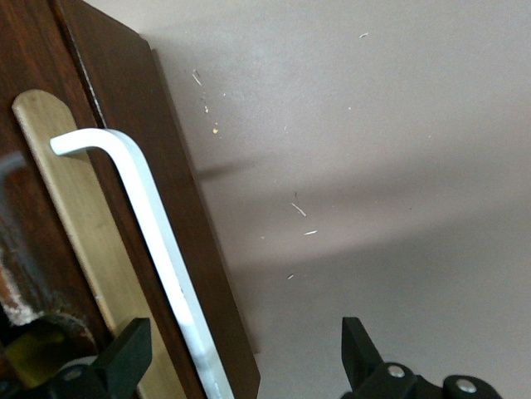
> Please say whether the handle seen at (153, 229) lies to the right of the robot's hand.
No
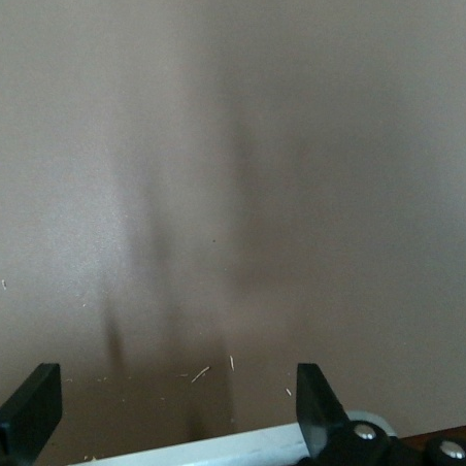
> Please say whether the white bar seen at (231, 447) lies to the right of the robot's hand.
Yes
